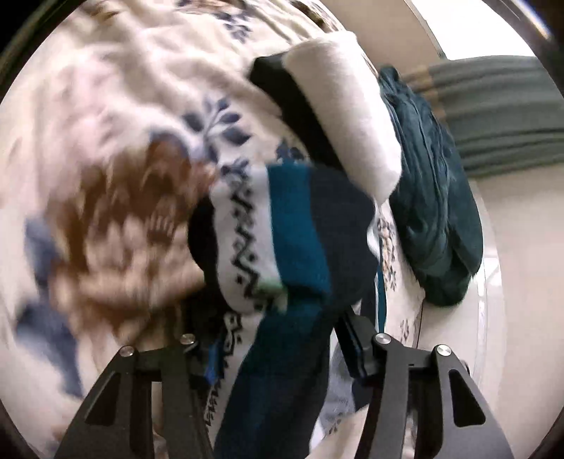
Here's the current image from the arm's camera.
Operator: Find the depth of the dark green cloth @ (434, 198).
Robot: 0.43 meters
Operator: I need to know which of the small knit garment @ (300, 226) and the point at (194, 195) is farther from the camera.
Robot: the point at (194, 195)
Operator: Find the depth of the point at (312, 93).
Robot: 0.19 meters
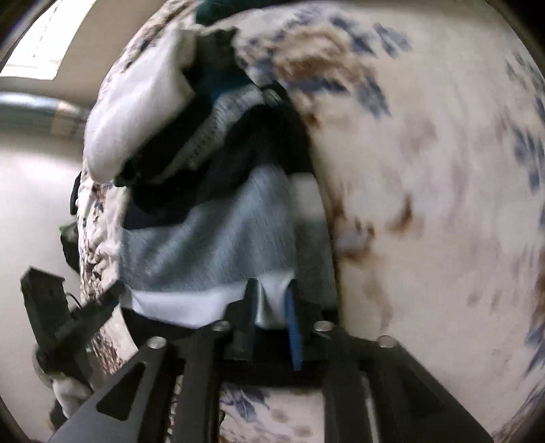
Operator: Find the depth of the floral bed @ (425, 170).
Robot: 0.14 meters
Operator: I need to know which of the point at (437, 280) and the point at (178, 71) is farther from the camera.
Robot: the point at (178, 71)
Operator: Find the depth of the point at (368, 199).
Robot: 0.17 meters
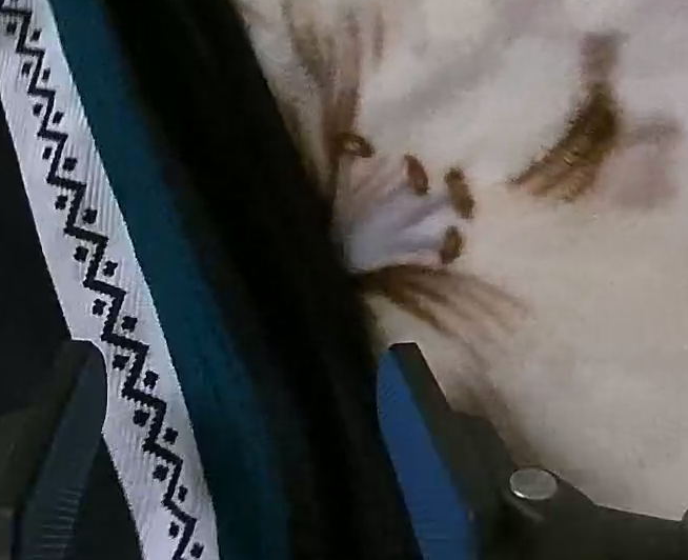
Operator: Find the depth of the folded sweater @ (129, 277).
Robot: 0.14 meters
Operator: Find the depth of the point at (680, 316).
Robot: 0.13 meters
